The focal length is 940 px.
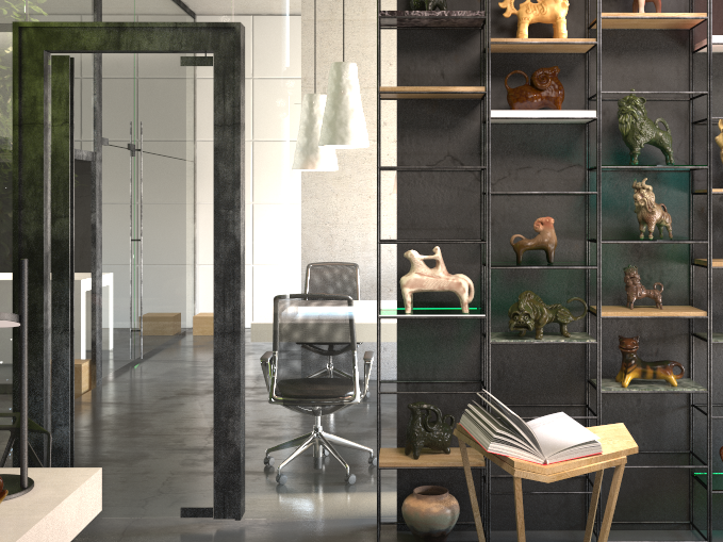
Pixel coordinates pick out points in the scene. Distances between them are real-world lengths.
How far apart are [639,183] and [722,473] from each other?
1471 mm

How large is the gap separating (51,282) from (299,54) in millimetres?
1619

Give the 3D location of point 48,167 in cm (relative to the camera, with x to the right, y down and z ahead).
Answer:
(-151, -50, 463)

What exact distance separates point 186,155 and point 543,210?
1741 mm

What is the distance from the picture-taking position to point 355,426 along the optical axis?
4624 millimetres

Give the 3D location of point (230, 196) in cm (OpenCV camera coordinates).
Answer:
(-63, -36, 457)

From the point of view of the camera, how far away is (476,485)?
455 cm

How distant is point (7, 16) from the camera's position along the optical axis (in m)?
4.57

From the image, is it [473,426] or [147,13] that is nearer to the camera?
[473,426]

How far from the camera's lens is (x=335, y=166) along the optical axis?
4.54 m

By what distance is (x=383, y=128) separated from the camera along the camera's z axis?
178 inches

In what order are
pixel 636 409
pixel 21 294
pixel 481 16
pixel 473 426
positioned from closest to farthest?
pixel 21 294
pixel 473 426
pixel 481 16
pixel 636 409

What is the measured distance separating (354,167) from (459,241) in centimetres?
62

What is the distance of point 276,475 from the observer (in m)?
4.66

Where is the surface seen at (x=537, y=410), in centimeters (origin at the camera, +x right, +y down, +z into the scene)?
(84, 66, 451)

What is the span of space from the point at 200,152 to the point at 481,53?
1437 mm

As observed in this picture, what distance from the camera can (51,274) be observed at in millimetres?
4639

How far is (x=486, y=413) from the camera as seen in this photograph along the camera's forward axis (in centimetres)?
394

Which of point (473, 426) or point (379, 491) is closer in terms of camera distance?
point (473, 426)

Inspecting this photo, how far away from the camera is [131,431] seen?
4705 millimetres

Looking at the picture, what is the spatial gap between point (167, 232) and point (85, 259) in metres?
0.42

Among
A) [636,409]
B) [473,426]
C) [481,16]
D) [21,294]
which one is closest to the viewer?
[21,294]

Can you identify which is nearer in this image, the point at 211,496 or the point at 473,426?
the point at 473,426
